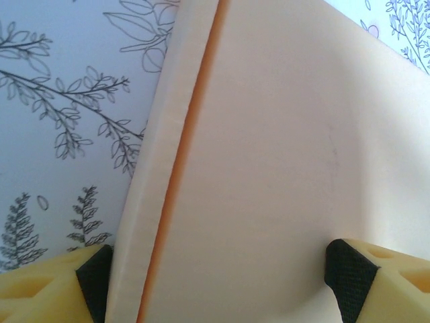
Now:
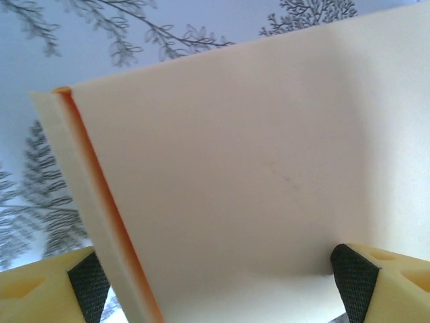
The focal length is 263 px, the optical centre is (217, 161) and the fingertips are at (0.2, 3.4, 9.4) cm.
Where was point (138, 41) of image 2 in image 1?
[88, 133]
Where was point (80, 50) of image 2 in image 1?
[19, 139]
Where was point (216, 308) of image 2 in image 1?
out of view
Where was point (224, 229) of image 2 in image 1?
out of view
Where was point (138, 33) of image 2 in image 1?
[90, 125]
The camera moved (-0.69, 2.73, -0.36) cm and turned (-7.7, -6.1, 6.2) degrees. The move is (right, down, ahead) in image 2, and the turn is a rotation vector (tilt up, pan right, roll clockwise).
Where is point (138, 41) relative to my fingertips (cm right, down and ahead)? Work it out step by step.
Match in image 1: (88, 133)
Lens distortion: small
With the camera's turn undone = (88, 133) rotated by (7.7, 6.1, -6.2) degrees = (115, 111)
Disparity in y = 111 − 41 = 70 px
Pixels from centre = 111 − 161 = -50 px
Depth = (focal length × move down − pixels from centre × move ahead) / disparity = (263 × 2.73 − (-50) × (-0.36)) / 70 = (717.99 − 18) / 70 = 699.99 / 70 = 10.0 cm
Right of the camera = (x − centre x) × depth / focal length = (138 − 217) × 10.0 / 263 = -3.0 cm
Down from the camera = (y − centre y) × depth / focal length = (41 − 161) × 10.0 / 263 = -4.6 cm
From the fingertips = (right, down, depth) − fingertips = (-3.0, -4.6, 10.0) − (0.2, 3.4, 9.4) = (-3.2, -8.0, 0.6) cm
Between the fingers? no
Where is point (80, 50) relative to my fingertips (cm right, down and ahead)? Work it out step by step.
Match in image 1: (19, 139)
Lens distortion: small
With the camera's turn undone = (19, 139) rotated by (7.7, 6.1, -6.2) degrees = (54, 125)
Disparity in y = 125 − 50 = 75 px
Pixels from centre = 125 − 161 = -36 px
Depth = (focal length × move down − pixels from centre × move ahead) / disparity = (263 × 2.73 − (-36) × (-0.36)) / 75 = (717.99 − 12.96) / 75 = 705.03 / 75 = 9.4 cm
Right of the camera = (x − centre x) × depth / focal length = (80 − 217) × 9.4 / 263 = -4.9 cm
Down from the camera = (y − centre y) × depth / focal length = (50 − 161) × 9.4 / 263 = -4.0 cm
From the fingertips = (right, down, depth) − fingertips = (-4.9, -4.0, 9.4) − (0.2, 3.4, 9.4) = (-5.1, -7.4, 0.0) cm
Between the fingers? no
